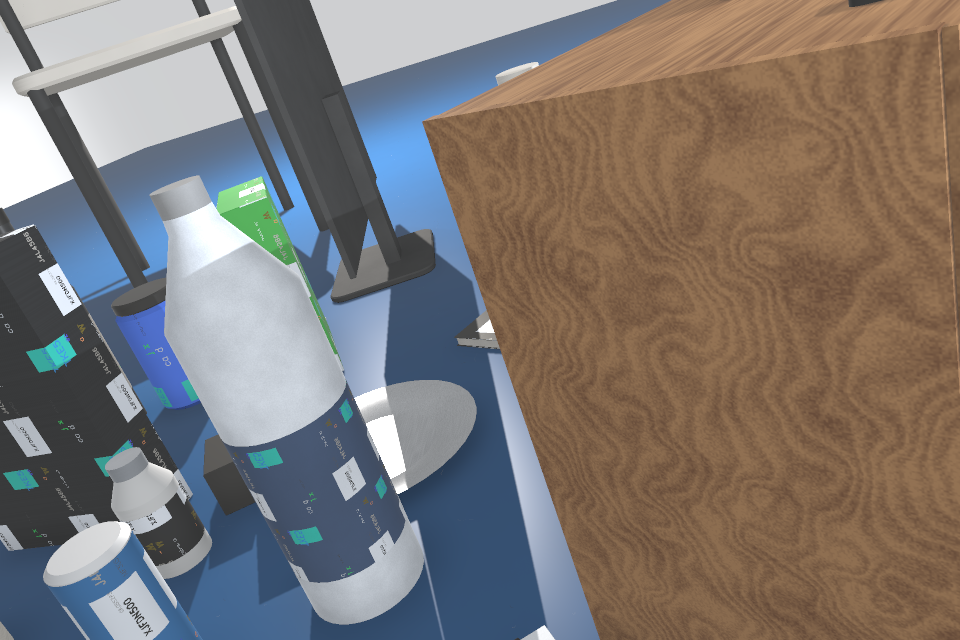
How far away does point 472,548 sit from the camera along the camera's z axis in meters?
0.549

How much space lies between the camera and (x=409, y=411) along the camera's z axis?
29.69 inches

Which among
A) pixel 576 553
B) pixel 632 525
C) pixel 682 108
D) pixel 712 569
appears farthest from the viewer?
pixel 576 553

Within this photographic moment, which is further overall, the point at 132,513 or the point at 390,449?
the point at 390,449

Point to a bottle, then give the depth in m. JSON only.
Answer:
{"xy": [157, 513], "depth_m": 0.613}

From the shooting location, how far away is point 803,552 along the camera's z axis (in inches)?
11.46

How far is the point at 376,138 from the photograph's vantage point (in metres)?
2.560

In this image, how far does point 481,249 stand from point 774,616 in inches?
7.96

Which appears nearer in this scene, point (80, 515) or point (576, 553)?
point (576, 553)

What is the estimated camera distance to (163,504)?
61.6cm

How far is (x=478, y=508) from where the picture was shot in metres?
0.588

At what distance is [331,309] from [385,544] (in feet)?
2.146

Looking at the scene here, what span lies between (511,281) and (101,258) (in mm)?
2130

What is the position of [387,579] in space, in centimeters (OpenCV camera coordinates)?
(-6.4, 17.9, 51.4)

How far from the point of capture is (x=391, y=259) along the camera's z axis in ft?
3.932

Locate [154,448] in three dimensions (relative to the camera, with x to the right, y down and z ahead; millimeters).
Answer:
(-311, 123, 713)

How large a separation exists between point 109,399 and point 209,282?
1.044 feet

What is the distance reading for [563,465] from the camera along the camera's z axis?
36.6cm
